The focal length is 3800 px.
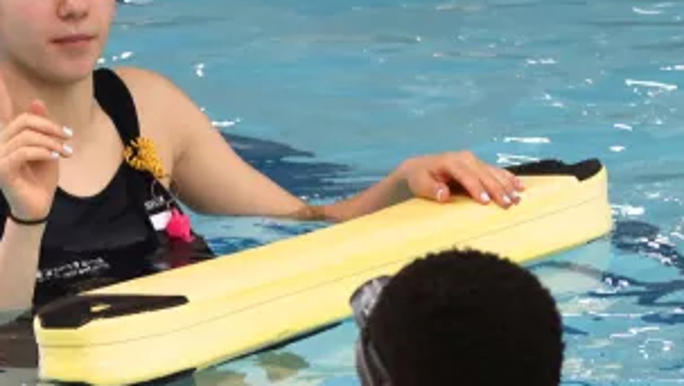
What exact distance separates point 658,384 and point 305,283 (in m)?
0.88

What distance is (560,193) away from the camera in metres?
9.70

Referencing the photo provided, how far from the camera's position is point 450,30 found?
46.4 feet

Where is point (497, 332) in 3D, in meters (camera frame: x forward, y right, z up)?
(5.19, 0.21, -0.19)

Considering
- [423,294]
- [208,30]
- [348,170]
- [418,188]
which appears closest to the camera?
[423,294]

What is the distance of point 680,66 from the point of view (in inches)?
519

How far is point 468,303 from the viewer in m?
5.15

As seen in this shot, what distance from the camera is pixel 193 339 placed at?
826 cm

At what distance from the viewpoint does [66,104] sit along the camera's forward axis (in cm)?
879

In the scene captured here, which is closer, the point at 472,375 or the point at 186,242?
the point at 472,375

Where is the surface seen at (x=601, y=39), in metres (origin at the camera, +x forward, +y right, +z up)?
(13.80, 0.94, 0.56)

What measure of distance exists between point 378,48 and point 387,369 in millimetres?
8429

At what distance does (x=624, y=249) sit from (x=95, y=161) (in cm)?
176

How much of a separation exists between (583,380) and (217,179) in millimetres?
1477

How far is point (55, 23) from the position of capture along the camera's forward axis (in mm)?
8321

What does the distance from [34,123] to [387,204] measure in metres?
2.32

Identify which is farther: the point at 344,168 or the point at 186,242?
the point at 344,168

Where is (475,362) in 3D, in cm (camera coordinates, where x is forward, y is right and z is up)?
(525, 18, -23)

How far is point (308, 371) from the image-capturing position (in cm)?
859

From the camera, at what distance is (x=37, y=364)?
8.36 metres

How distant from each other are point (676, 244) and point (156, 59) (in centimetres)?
401

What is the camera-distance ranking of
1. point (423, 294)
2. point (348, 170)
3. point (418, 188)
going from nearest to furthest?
point (423, 294)
point (418, 188)
point (348, 170)

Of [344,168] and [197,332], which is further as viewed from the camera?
[344,168]
